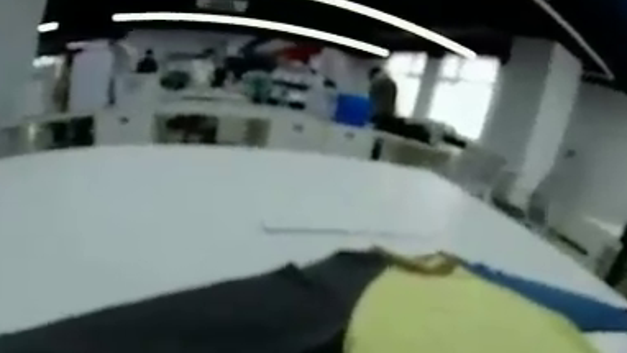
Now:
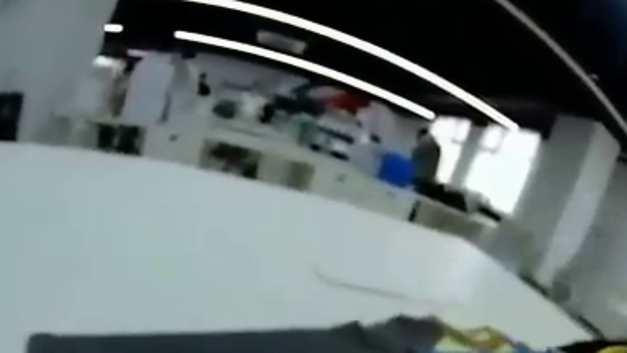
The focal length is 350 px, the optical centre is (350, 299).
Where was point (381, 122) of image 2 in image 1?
[334, 66]
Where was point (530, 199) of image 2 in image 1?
[495, 123]
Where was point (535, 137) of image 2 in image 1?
[494, 62]
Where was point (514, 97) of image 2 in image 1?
[467, 25]
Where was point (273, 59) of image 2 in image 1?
[216, 23]
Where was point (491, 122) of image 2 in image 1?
[448, 52]
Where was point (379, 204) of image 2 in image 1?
[340, 147]
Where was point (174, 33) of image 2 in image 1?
[112, 17]
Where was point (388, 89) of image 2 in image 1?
[338, 33]
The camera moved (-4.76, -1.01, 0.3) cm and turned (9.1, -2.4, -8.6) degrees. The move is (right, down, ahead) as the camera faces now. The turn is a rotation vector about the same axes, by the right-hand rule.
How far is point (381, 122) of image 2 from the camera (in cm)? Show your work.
Same point in image 1: (334, 66)
Lens distortion: too large to triangulate
Depth by eye ≈ 576.8 cm
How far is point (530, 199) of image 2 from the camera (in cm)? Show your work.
Same point in image 1: (495, 123)
Lens distortion: too large to triangulate
Depth by eye ≈ 392.3 cm
